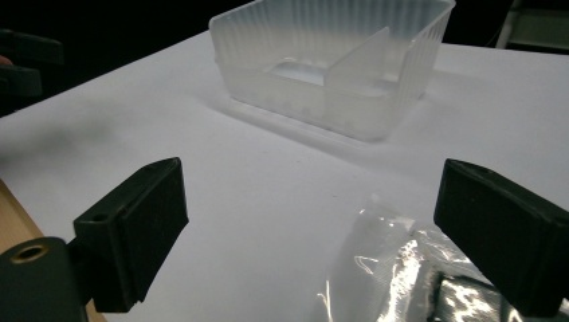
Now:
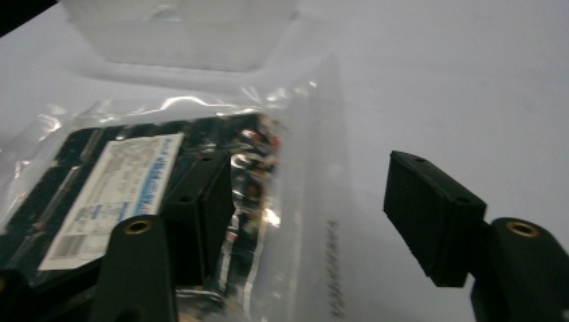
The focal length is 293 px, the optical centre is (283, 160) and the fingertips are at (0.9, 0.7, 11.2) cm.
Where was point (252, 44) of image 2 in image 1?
[385, 120]
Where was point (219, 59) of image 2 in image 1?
[345, 125]
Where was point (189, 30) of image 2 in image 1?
[326, 94]
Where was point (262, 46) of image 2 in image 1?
[391, 122]
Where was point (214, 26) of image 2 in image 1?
[354, 97]
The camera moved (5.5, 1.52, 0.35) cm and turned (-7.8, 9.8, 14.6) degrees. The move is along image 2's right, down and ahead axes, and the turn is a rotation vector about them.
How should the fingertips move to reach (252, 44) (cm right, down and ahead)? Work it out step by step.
In image 1: (385, 120)
Lens distortion: small
Corrected for the turn = (385, 120) rotated by (7.8, -9.8, -14.6) degrees = (316, 63)
Disparity in x = 316 - 252 = 64 px
Pixels from centre = 316 - 283 = 33 px
Depth = (focal length * move right - pixels from centre * move ahead) / disparity = (293 * 5.5 - 33 * 0.35) / 64 = (1611.5 - 11.55) / 64 = 1599.95 / 64 = 25.0 cm
Right of the camera = (x - centre x) * depth / focal length = (252 - 283) * 25.0 / 293 = -2.6 cm
Down from the camera = (y - centre y) * depth / focal length = (44 - 160) * 25.0 / 293 = -9.9 cm
Offset = (right, down, depth) - fingertips = (-2.6, -9.9, 25.0) - (0.9, 0.7, 11.2) = (-3.5, -10.6, 13.8) cm
Between the fingers? no
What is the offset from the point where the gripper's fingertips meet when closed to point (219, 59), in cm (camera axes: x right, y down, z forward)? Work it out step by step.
In image 1: (345, 125)
Lens distortion: small
Corrected for the turn = (345, 125) rotated by (7.8, -9.8, -14.6) degrees = (280, 77)
Disparity in x = 280 - 219 = 61 px
Pixels from centre = 280 - 283 = -3 px
Depth = (focal length * move right - pixels from centre * move ahead) / disparity = (293 * 5.5 - (-3) * 0.35) / 61 = (1611.5 - (-1.05)) / 61 = 1612.55 / 61 = 26.4 cm
Right of the camera = (x - centre x) * depth / focal length = (219 - 283) * 26.4 / 293 = -5.8 cm
Down from the camera = (y - centre y) * depth / focal length = (59 - 160) * 26.4 / 293 = -9.1 cm
Offset = (right, down, depth) - fingertips = (-5.8, -9.1, 26.4) - (0.9, 0.7, 11.2) = (-6.7, -9.8, 15.2) cm
Between the fingers? no
